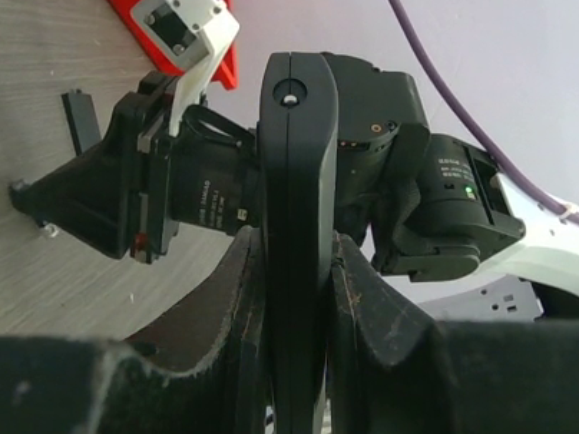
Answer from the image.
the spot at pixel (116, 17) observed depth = 55.9 centimetres
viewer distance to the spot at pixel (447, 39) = 78.1 centimetres
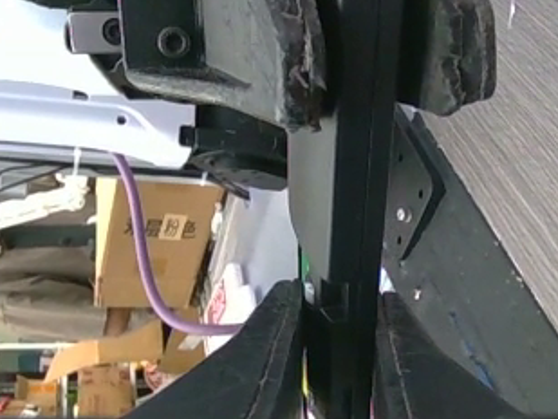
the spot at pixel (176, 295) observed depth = 106.2 centimetres
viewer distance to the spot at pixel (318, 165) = 10.8 centimetres
